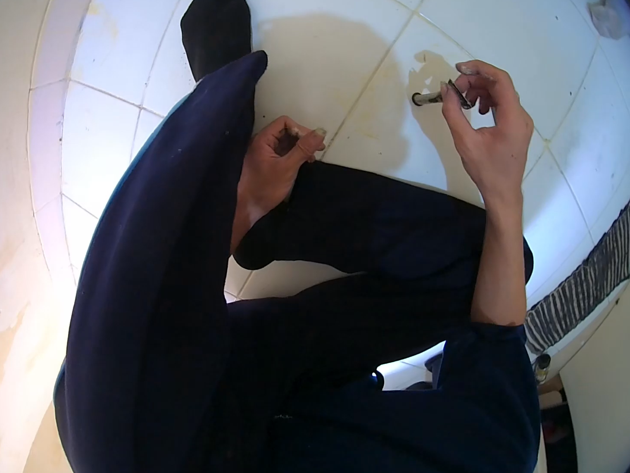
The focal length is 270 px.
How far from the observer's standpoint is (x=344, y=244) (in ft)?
1.216

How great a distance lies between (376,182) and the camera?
1.172ft

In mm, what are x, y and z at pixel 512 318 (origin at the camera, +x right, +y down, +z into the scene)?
(257, 104, 259)

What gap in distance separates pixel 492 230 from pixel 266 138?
0.264 m

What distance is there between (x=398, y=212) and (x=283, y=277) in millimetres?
251

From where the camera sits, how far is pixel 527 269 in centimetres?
32.2

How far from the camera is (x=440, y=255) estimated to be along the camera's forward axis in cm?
34.6

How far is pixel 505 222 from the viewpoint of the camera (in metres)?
0.211

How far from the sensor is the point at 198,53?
0.248 m

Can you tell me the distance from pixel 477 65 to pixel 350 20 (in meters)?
0.172

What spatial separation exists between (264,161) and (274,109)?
10.2 centimetres

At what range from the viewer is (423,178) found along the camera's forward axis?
35.2 centimetres

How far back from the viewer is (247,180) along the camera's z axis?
11.04 inches

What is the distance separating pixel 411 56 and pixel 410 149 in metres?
0.128

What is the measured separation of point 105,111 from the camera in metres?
0.314

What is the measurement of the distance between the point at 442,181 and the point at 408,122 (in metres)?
0.104

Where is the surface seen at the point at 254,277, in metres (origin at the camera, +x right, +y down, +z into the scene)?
(-0.118, 0.080, 0.503)

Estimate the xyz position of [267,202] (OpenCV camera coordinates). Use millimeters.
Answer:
(-52, -37, 286)
